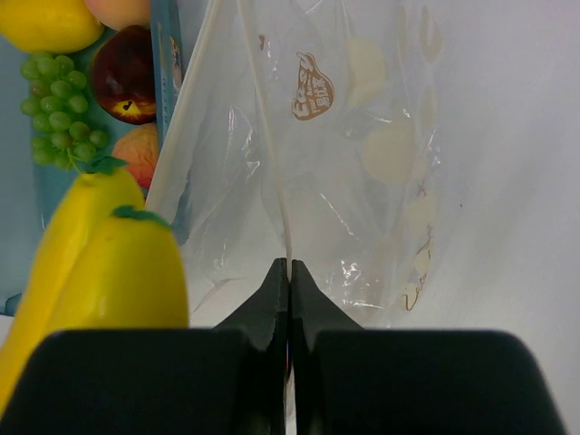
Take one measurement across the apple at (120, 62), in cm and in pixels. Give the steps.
Real size ≈ 7.8 cm
Opposite edges: (119, 30), (123, 121)
Size in pixels = √((123 − 119)² + (121 − 30)²) = 91 px
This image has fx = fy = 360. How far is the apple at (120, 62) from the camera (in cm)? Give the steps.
Depth = focal length × real size / size in pixels = 360 × 7.8 / 91 = 30.9 cm
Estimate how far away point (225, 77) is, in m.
0.309
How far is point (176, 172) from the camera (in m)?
0.322
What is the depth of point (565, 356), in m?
0.301
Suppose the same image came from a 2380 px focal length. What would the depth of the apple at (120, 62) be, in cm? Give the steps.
Depth = focal length × real size / size in pixels = 2380 × 7.8 / 91 = 204.0 cm
